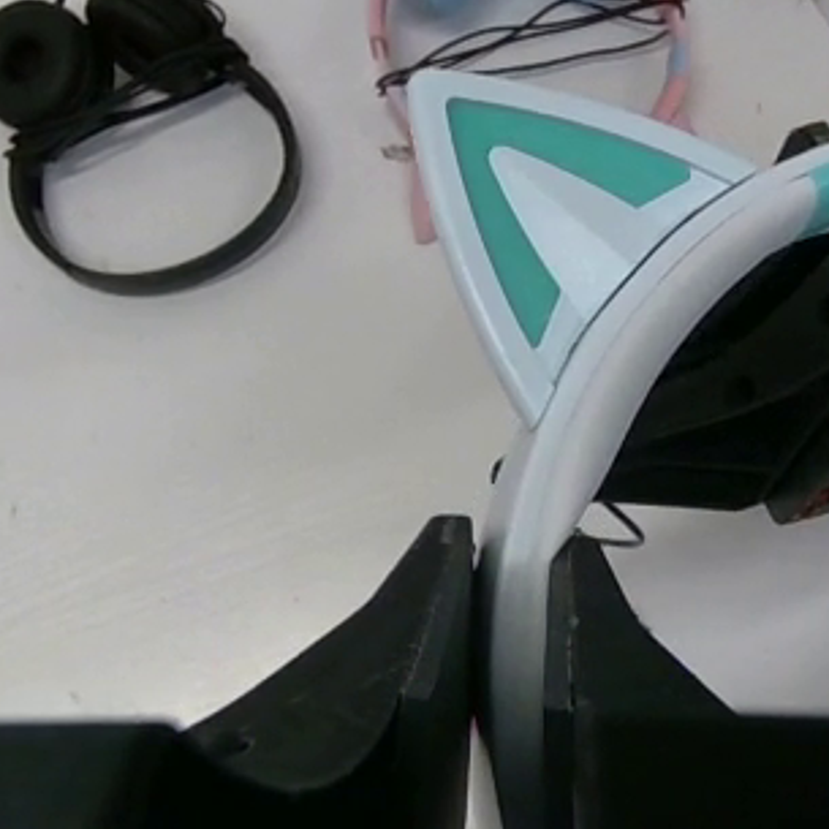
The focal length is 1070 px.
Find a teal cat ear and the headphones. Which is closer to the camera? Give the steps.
Teal cat ear: at (555, 188), depth ~ 15.6 cm
Headphones: at (44, 63), depth ~ 54.0 cm
Compare the depths: 15.6 < 54.0
Closer: teal cat ear
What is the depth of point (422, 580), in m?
0.118
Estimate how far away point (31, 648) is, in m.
0.506
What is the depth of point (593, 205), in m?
0.156
